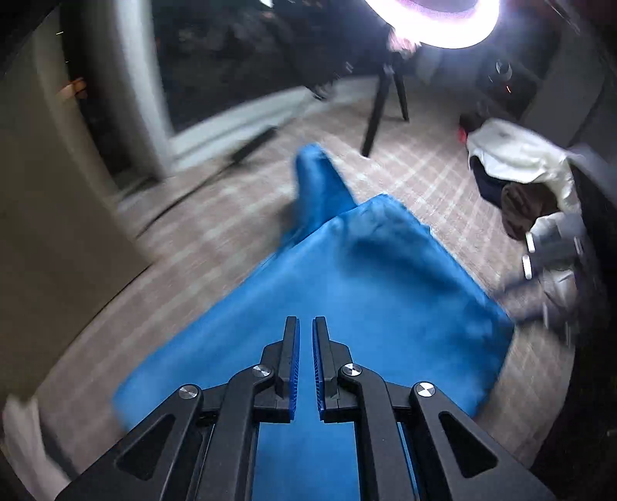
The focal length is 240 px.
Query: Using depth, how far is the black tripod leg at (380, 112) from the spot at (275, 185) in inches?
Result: The estimated distance from the spot at (275, 185) to the black tripod leg at (380, 112) is 9.1 inches.
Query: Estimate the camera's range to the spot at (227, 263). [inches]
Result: The distance between the camera and the spot at (227, 263) comes out to 9.4 inches.
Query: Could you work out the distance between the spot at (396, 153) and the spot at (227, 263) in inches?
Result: The distance of the spot at (396, 153) from the spot at (227, 263) is about 12.9 inches.
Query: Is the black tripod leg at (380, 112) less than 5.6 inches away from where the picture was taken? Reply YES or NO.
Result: NO
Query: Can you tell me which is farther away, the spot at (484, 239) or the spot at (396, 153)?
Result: Measured from the camera, the farther of the spot at (484, 239) and the spot at (396, 153) is the spot at (396, 153).
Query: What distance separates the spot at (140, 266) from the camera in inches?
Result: Relative to the camera, the spot at (140, 266) sits at a depth of 8.7 inches.
